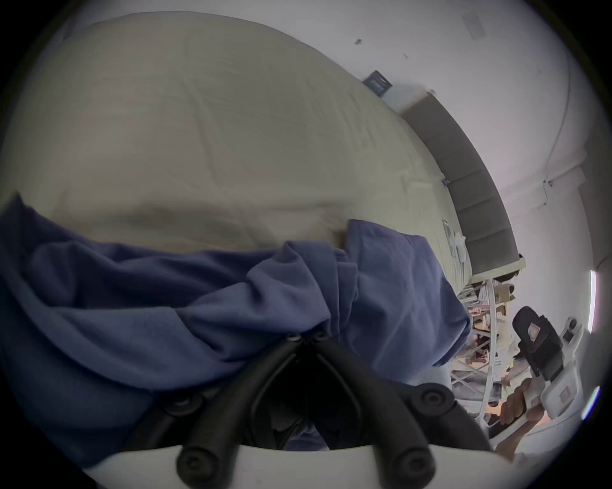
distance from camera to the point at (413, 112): 32.7 in
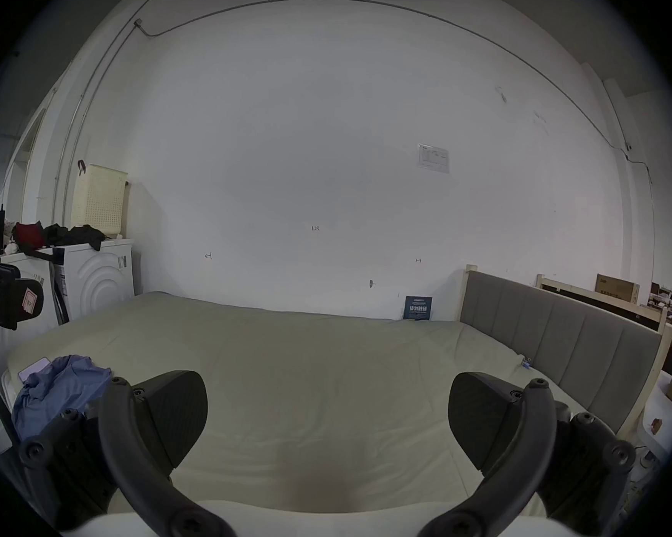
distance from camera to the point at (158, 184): 39.9 in
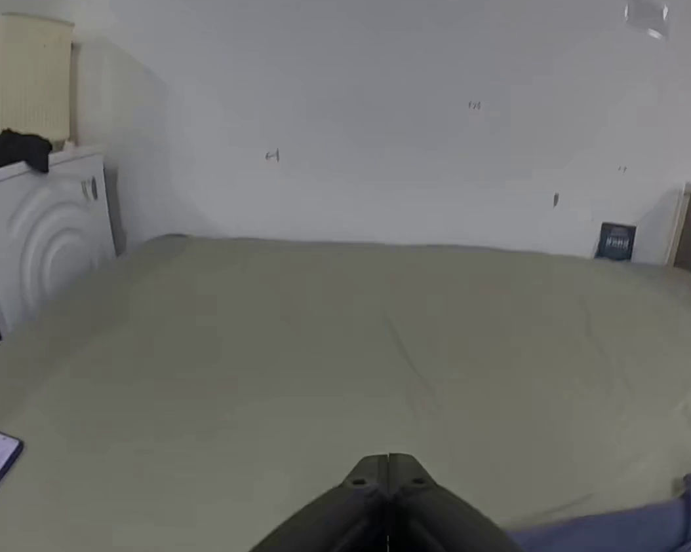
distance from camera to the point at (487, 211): 46.8 in
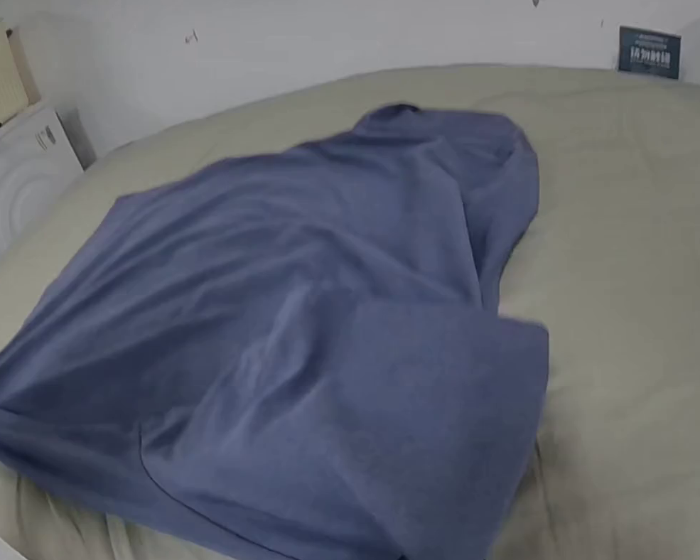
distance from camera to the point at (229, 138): 29.6 in
